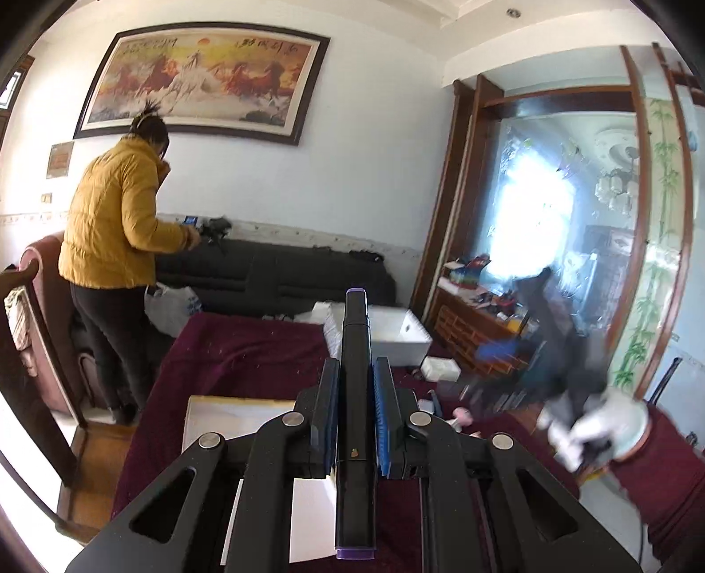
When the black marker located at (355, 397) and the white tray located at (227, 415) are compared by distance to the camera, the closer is the black marker.
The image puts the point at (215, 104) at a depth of 4.4 feet.
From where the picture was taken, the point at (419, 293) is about 6.6 feet away.
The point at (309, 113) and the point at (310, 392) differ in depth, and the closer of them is the point at (310, 392).
